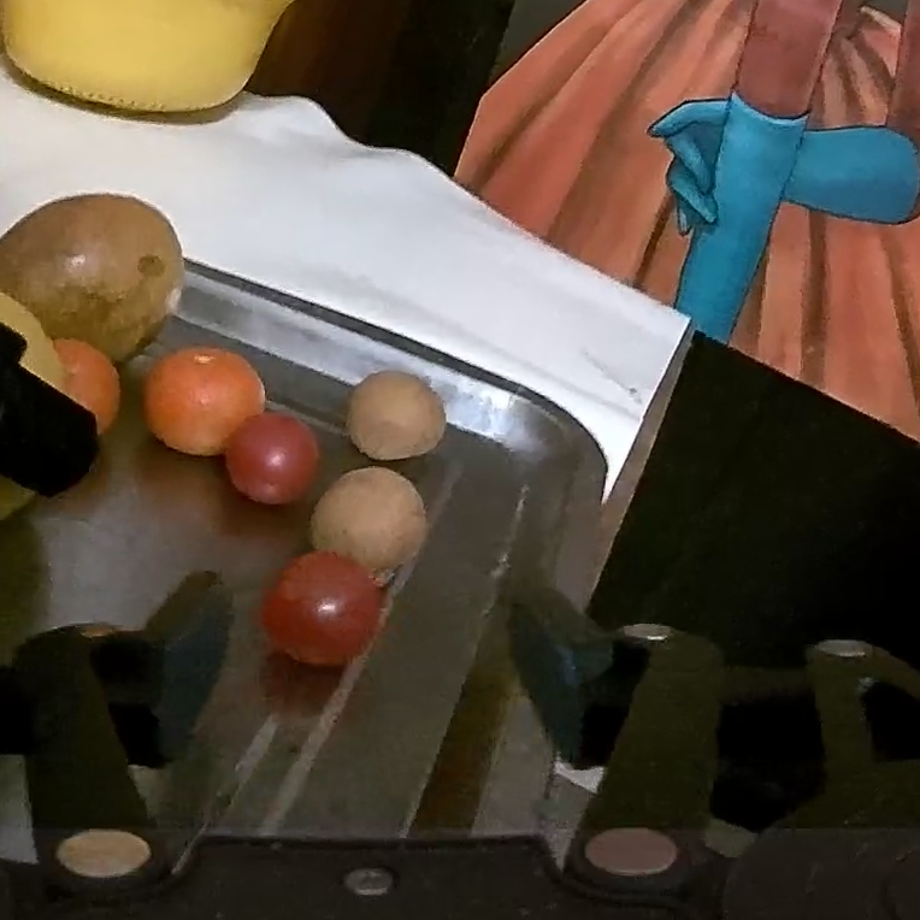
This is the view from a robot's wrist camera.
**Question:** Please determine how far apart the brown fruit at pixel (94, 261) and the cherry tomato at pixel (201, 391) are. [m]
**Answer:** Straight line: 0.049 metres.

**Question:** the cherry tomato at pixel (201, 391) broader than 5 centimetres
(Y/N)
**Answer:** N

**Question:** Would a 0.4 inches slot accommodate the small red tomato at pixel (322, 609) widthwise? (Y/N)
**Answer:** N

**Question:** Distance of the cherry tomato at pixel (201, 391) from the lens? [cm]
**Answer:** Looks like 23.5 centimetres.

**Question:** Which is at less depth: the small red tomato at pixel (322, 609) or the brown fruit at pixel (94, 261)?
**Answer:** The small red tomato is the nearer one.

